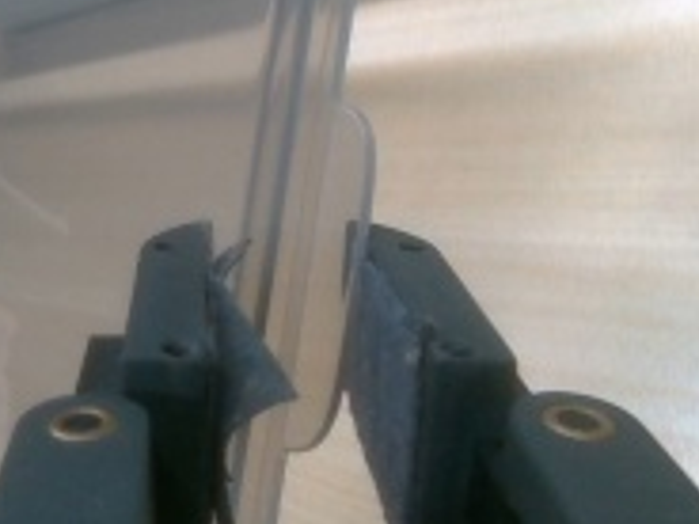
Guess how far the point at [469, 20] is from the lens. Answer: Depth: 20.7 cm.
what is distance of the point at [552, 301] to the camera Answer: Depth: 15.9 cm.
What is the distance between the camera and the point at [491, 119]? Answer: Maybe 18.8 cm.
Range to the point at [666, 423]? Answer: Maybe 13.9 cm.
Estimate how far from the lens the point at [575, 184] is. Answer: Around 16.9 cm.
